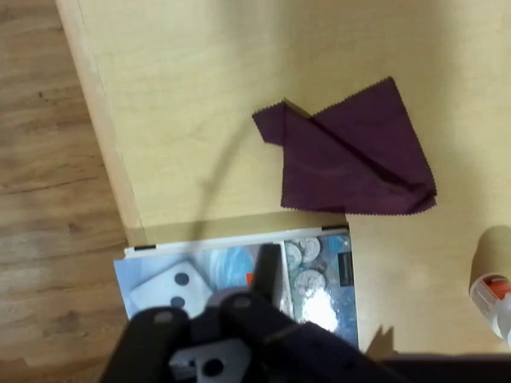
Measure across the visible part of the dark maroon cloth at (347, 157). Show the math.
Physical size ≈ 14.3 cm
Edge pixels: (282, 172), (418, 141)
Size in the image = √((418 - 282)² + (172 - 141)²) = 139 px
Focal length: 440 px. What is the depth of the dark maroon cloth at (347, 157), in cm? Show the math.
Distance = focal length × physical size / size in the image = 440 × 14.3 / 139 = 45.3 cm
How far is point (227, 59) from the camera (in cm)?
41.2
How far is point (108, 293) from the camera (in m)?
1.337
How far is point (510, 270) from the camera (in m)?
0.519
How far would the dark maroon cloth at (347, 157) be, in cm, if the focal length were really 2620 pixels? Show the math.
Distance = focal length × physical size / size in the image = 2620 × 14.3 / 139 = 269.5 cm
